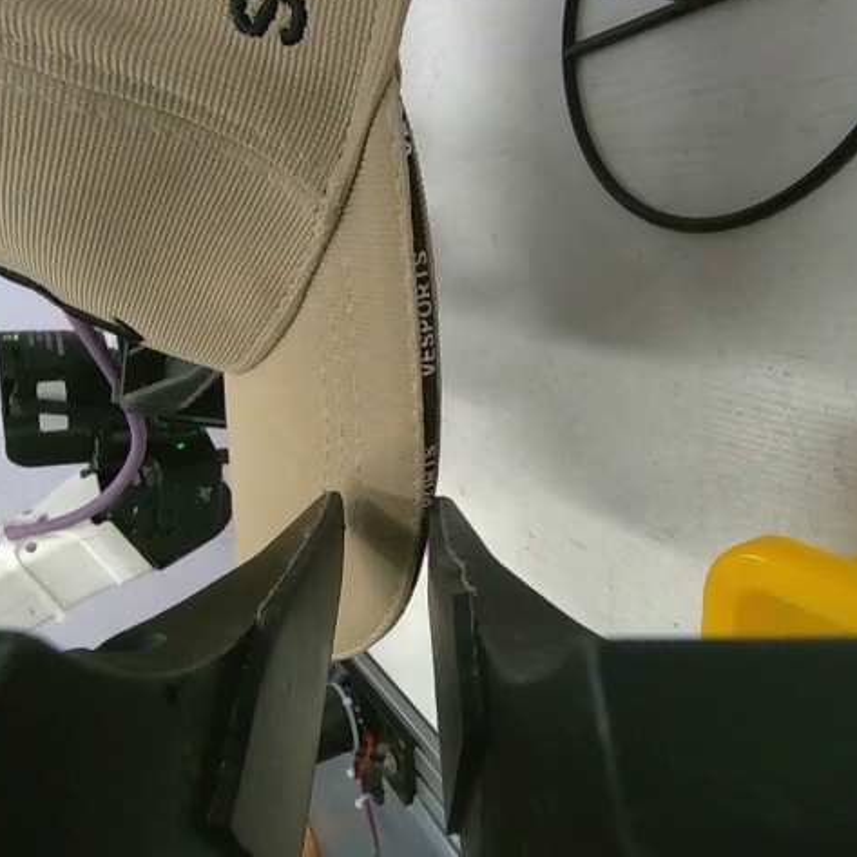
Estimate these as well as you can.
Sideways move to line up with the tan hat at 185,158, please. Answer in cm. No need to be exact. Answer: left: 4
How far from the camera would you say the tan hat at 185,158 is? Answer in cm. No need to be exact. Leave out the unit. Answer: 13
